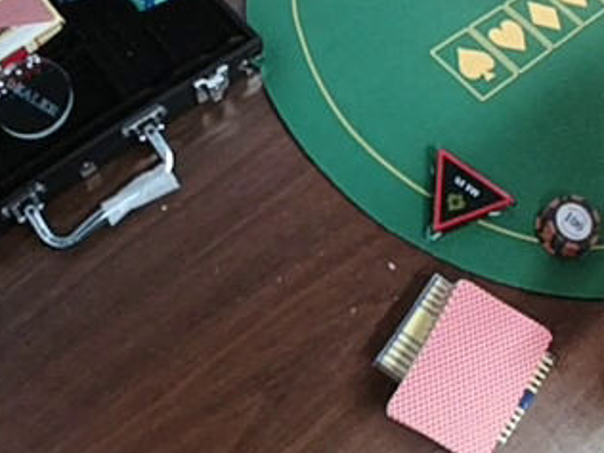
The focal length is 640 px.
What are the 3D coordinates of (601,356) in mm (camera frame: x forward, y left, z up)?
(384, -196, -83)

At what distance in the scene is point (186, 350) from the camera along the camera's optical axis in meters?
0.381

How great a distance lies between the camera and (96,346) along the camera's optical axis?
380 millimetres

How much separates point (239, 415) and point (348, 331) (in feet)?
0.274

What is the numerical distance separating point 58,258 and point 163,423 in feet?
0.427

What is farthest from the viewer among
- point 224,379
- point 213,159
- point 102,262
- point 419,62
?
point 419,62

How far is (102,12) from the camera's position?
45.8 cm

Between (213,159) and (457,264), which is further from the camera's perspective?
(213,159)

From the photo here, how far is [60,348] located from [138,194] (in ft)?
0.366

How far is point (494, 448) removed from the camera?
36.1 centimetres

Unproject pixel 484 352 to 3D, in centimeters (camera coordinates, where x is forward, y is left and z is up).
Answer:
(34.8, -10.3, -7.0)

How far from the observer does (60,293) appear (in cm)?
39.3

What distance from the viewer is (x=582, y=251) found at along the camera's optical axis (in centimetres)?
40.2

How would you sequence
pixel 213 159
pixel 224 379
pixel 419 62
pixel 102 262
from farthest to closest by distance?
pixel 419 62, pixel 213 159, pixel 102 262, pixel 224 379

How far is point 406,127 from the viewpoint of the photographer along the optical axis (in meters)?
0.444

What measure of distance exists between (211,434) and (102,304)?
0.108 m

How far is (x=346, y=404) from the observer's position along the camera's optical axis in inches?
14.60

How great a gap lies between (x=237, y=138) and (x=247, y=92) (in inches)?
1.52

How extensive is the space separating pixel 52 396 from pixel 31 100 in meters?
0.210

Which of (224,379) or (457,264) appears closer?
(224,379)

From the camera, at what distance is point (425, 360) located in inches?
13.61

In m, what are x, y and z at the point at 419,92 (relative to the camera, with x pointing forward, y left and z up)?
(0.455, -0.085, 0.097)
